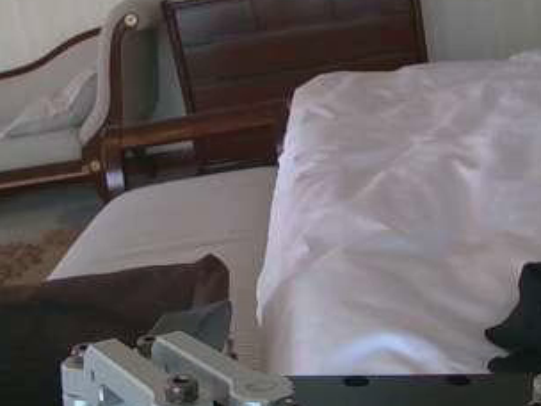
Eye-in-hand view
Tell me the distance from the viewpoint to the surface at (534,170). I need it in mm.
Approximately 798 millimeters.

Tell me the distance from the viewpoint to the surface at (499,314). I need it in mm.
Approximately 519 millimeters.

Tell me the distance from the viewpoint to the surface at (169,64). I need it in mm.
Approximately 3486 millimeters.

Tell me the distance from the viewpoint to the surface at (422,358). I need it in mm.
Approximately 433 millimeters.

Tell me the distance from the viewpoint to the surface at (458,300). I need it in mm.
Approximately 543 millimeters.

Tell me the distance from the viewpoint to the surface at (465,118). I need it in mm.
Approximately 1134 millimeters.

